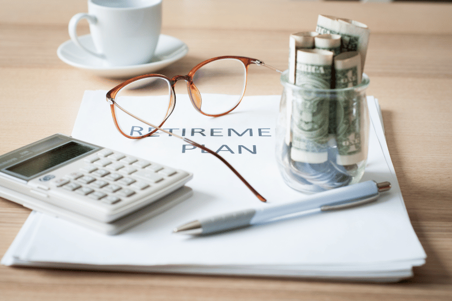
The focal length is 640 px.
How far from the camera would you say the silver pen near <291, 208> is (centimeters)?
37.0 centimeters.

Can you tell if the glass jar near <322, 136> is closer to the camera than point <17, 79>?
Yes.

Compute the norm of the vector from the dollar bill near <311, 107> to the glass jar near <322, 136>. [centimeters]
1.8 centimeters.

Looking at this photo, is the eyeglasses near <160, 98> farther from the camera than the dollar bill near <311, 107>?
Yes.

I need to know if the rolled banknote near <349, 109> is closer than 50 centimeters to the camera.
Yes.

